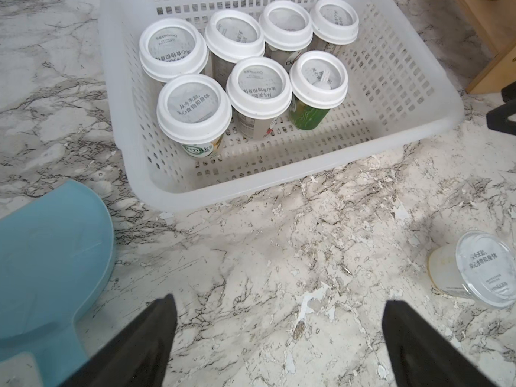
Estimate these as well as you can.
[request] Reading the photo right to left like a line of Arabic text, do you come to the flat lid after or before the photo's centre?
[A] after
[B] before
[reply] B
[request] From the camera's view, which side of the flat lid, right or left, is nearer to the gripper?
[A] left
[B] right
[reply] A
